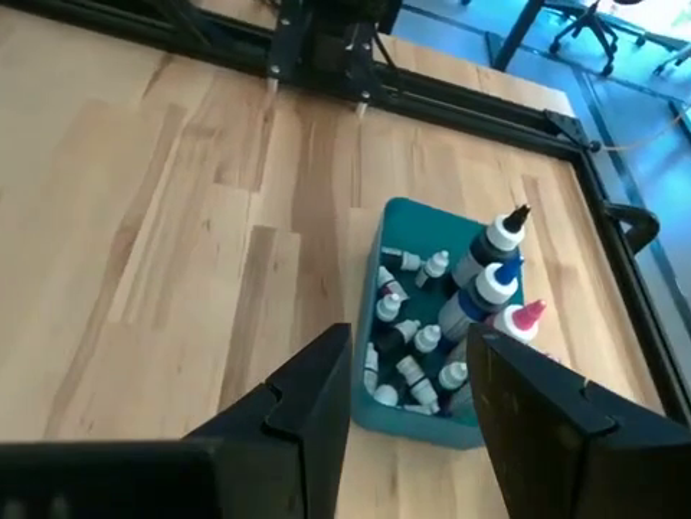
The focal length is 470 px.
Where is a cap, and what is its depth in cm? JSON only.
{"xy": [527, 316], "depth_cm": 30.9}
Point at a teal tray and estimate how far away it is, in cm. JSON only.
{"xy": [422, 229], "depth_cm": 42.2}
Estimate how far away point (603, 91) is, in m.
2.872
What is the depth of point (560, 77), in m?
2.786
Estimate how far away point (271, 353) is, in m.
0.354
